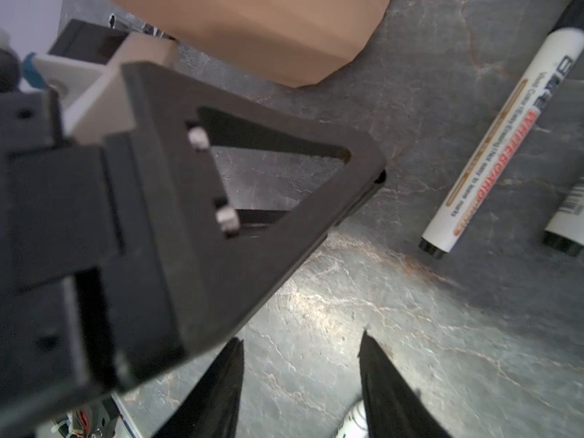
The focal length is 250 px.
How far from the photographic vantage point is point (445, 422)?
0.13 m

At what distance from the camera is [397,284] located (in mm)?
142

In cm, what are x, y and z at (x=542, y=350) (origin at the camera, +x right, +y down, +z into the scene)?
(11.6, 5.7, 11.0)

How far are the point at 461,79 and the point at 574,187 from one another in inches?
2.69

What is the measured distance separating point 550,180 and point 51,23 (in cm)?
62.9

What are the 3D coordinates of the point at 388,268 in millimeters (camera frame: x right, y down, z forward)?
(57, 27, 144)

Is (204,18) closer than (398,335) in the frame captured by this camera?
Yes

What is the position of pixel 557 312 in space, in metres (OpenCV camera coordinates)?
(0.120, 0.040, 0.107)

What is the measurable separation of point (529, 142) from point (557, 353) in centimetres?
9.1

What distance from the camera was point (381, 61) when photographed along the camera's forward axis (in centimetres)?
14.2

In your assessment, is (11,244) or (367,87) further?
(367,87)

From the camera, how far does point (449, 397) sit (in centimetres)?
13.1

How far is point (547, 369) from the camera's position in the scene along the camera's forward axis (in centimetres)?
11.0

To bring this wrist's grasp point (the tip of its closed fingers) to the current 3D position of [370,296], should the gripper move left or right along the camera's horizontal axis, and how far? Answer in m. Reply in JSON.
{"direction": "right", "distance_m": 0.046}

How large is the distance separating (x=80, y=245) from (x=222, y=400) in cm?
5.5

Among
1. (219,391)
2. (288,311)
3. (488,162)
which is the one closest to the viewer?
(219,391)

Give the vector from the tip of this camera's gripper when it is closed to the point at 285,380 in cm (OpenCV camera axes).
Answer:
(-0.7, 6.3, 8.8)

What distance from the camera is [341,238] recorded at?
0.520ft

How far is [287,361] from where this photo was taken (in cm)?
18.2

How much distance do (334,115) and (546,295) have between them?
14.0 cm

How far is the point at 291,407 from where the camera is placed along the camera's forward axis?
0.18 meters

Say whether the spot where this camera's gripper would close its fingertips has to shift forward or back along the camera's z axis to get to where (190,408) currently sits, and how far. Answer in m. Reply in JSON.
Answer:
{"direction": "back", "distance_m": 0.033}

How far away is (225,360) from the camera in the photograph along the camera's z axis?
3.12 inches

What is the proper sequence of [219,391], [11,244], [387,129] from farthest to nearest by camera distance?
[387,129] > [219,391] > [11,244]

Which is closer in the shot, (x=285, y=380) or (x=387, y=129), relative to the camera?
(x=387, y=129)

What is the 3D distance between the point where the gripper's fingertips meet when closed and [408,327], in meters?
0.08

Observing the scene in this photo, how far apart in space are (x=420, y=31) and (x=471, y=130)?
59 mm
